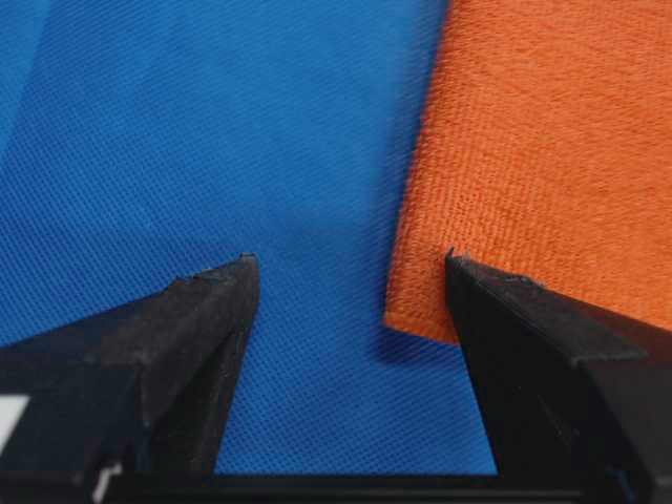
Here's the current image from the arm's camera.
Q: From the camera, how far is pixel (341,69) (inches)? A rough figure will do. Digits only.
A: 7
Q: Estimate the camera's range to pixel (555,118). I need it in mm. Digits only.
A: 162
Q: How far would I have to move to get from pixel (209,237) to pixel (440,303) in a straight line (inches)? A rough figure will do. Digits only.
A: 2
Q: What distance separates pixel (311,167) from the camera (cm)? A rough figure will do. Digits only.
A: 17
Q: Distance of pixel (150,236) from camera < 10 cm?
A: No.
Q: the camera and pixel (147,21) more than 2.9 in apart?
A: Yes.
